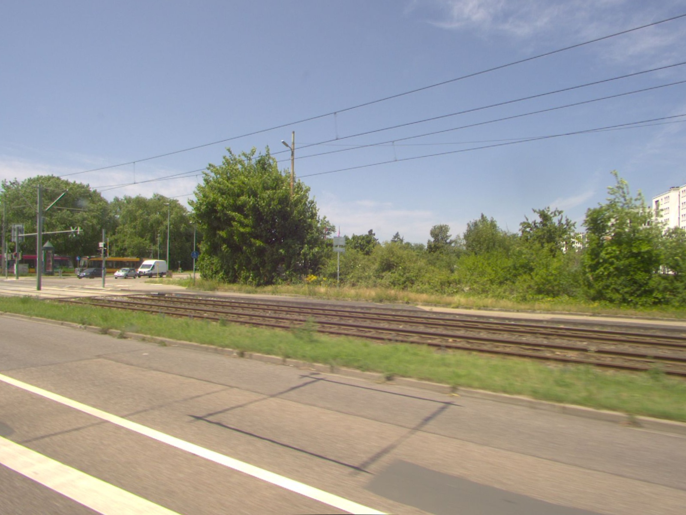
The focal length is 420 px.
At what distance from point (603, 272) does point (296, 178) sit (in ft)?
71.5

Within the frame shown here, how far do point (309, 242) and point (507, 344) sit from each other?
21.5 meters

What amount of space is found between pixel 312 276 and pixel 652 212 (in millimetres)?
17881

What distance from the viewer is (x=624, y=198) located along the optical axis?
59.4ft

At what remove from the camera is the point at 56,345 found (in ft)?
27.3

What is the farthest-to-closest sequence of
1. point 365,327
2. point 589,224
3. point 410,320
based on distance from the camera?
point 589,224 > point 410,320 > point 365,327

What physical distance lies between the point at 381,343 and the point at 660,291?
47.0 ft

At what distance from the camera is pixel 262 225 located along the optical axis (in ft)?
99.0

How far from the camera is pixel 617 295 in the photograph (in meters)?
18.3

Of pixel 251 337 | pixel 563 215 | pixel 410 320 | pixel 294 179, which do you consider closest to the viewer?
pixel 251 337

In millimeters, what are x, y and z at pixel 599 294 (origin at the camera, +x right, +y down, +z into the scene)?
(11994, 1677, 19653)

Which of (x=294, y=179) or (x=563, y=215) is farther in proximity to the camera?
(x=563, y=215)

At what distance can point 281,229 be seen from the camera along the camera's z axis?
29.9 meters

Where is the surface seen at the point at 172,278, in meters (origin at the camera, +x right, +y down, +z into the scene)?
(-16.30, 1.94, 40.15)

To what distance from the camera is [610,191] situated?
60.3ft

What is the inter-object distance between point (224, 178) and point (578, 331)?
26.8 metres

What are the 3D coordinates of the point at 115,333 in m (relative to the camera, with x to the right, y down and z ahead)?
(-5.46, 1.76, 10.06)

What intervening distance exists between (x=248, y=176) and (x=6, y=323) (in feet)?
69.5

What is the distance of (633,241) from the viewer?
1797cm

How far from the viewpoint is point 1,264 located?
64.6 metres

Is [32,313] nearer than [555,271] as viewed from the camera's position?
Yes

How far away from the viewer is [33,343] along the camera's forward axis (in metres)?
8.30

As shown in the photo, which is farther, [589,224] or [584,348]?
[589,224]
